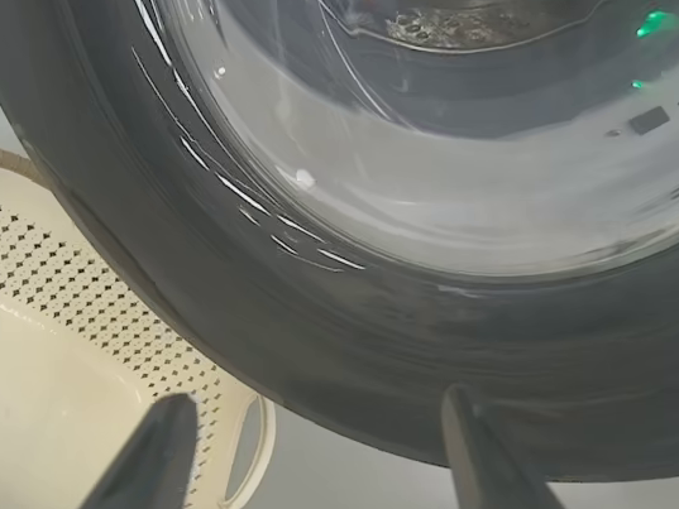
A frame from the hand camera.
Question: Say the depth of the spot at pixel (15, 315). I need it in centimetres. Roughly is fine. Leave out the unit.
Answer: 50

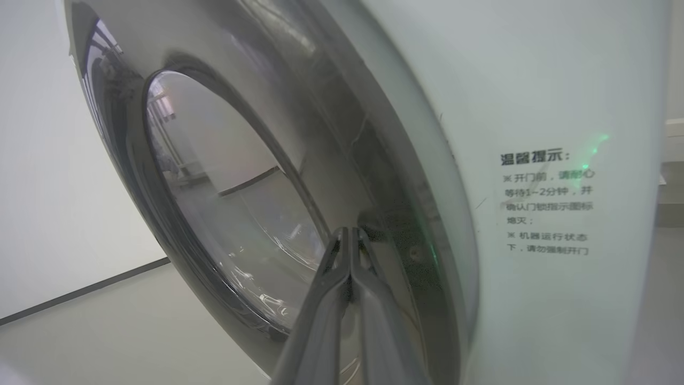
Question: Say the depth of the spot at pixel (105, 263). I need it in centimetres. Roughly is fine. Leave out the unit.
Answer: 130

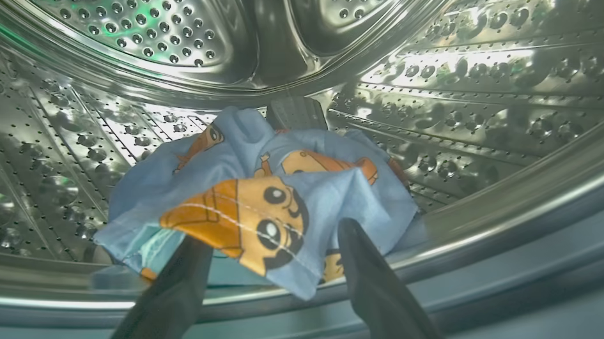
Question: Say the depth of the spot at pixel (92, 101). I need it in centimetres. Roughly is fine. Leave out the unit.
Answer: 30

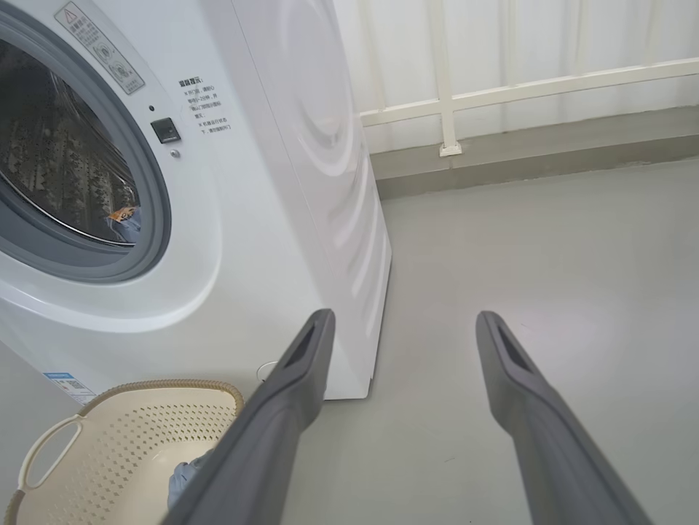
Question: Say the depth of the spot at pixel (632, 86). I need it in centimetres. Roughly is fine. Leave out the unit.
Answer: 97

